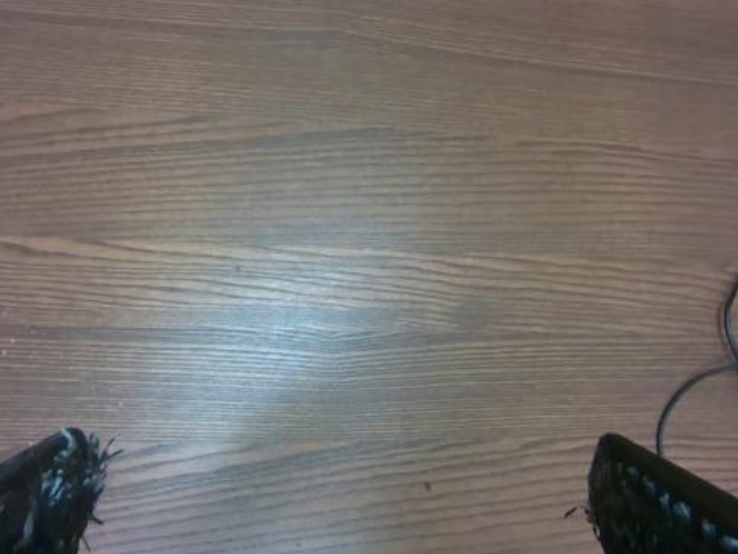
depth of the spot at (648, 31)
55.7 centimetres.
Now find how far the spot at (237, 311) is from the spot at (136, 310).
8.2 centimetres.
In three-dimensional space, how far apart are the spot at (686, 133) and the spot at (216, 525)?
59.0 centimetres.
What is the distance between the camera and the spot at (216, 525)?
37.8 centimetres.
